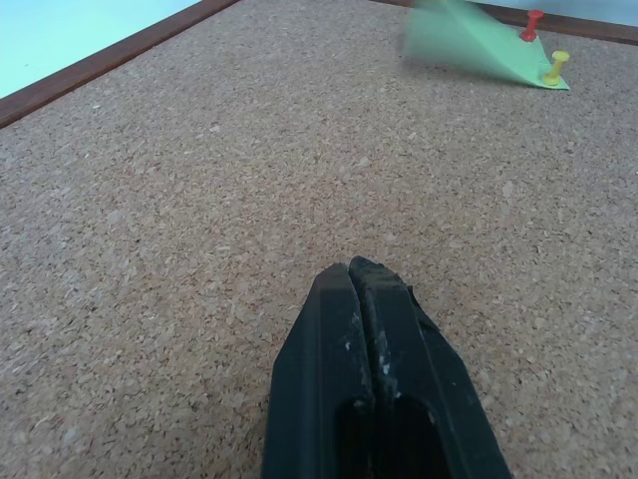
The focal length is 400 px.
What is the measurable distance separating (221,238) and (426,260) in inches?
2.42

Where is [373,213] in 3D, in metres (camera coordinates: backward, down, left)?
(-0.125, -0.010, -0.017)

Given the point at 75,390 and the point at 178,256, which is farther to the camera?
the point at 178,256

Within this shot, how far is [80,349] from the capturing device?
0.097m

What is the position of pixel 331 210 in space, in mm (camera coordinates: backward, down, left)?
(-126, -11, -4)

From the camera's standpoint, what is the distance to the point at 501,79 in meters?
0.179

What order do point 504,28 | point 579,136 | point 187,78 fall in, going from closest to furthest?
point 579,136 < point 187,78 < point 504,28

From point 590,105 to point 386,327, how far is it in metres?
0.161

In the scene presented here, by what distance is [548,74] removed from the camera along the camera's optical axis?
0.567 ft

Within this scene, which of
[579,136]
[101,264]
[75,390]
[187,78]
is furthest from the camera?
[187,78]

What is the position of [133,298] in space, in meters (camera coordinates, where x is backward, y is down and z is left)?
(-0.106, 0.015, 0.051)

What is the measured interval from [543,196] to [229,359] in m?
0.112

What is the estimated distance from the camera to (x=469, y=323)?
10.0 cm

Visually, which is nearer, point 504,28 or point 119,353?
point 119,353

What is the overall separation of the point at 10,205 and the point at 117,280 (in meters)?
0.057

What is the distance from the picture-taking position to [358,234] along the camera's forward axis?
0.393 ft

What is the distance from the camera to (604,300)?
104 millimetres

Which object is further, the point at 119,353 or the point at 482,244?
the point at 482,244

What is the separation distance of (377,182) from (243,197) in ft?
0.150

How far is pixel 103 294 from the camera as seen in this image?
0.353 feet

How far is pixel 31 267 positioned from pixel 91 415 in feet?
0.175

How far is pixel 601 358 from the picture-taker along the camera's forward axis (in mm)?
94

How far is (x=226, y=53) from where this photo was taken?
0.199 meters
